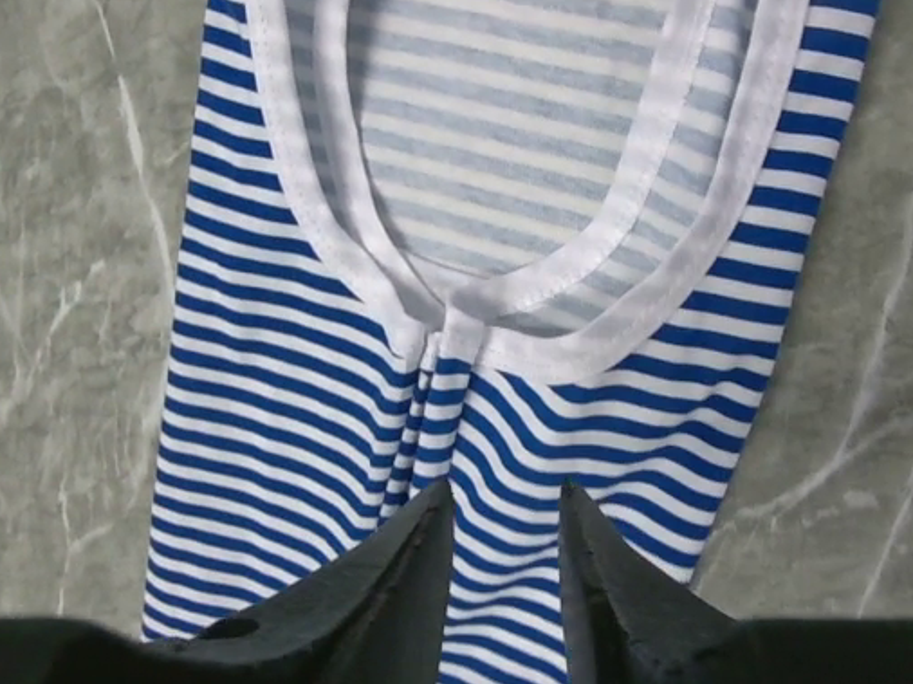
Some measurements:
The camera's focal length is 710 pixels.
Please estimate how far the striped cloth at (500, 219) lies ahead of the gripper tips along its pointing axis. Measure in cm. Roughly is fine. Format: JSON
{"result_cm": 10}

